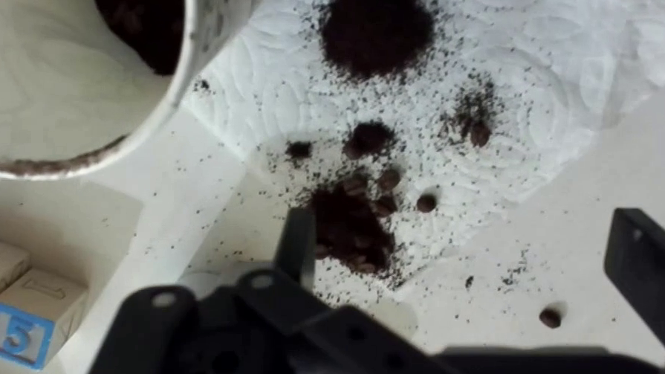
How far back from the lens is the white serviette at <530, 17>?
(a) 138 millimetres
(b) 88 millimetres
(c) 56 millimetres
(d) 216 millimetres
(d)
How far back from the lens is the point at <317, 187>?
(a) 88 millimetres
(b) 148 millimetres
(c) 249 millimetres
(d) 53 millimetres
(c)
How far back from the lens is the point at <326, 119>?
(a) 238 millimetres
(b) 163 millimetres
(a)
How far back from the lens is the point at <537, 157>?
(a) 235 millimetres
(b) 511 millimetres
(a)
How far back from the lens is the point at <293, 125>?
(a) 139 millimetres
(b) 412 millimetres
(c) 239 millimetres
(c)
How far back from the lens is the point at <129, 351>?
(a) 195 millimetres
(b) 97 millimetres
(b)
